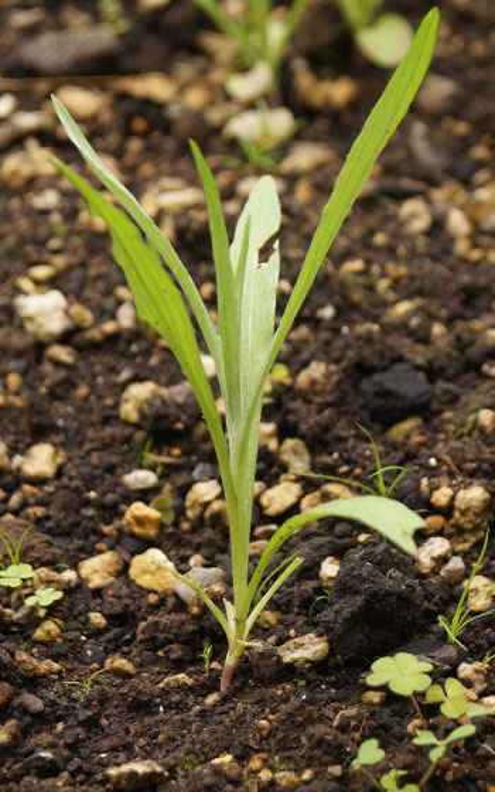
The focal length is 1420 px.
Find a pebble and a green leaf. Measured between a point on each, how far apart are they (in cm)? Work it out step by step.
Pebble: at (136, 775), depth ~ 32.7 cm
Green leaf: at (362, 161), depth ~ 32.3 cm
Offset across the image ~ 15.0 cm
Depth offset = 32.7 - 32.3 = 0.4 cm
Straight-line distance = sqrt(offset across the image**2 + depth offset**2) = sqrt(15.0**2 + 0.4**2) = 15.0 cm
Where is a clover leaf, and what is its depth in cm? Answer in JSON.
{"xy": [400, 673], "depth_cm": 32.6}
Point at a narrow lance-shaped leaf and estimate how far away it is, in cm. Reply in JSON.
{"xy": [154, 301], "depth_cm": 32.9}
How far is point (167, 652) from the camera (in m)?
0.369
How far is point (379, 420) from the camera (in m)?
0.426
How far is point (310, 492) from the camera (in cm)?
40.6
